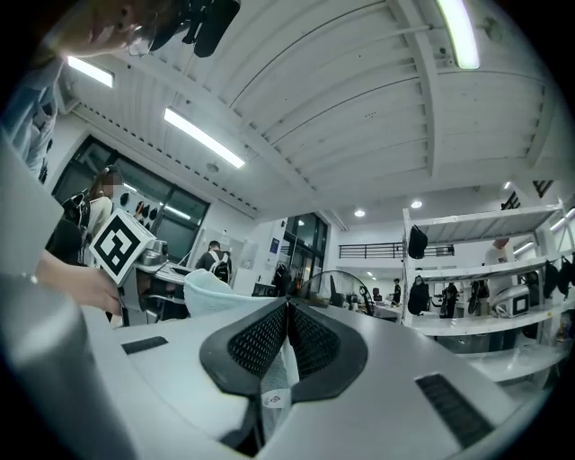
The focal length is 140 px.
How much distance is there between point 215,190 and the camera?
2817mm

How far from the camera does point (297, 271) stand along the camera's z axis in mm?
5159

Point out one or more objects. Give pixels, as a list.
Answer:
- small label [276, 399]

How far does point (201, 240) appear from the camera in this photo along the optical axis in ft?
7.512

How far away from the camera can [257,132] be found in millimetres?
1488

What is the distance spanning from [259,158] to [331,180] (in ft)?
3.924

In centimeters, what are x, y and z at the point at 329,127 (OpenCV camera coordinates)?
(46.2, -120.2, 127.8)

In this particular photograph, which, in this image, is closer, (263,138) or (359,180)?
(263,138)

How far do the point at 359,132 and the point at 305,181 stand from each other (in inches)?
44.96

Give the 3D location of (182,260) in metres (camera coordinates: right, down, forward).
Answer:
(-2.209, 0.567, 2.395)

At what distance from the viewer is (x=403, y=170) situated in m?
1.462

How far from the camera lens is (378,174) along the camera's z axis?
169.9cm

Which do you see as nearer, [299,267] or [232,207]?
[232,207]

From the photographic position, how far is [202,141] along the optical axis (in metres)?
1.285

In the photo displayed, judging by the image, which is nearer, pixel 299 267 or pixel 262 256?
pixel 262 256

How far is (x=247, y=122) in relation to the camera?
4.474 feet

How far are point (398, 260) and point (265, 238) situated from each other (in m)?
5.952

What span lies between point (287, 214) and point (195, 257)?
203.8 centimetres
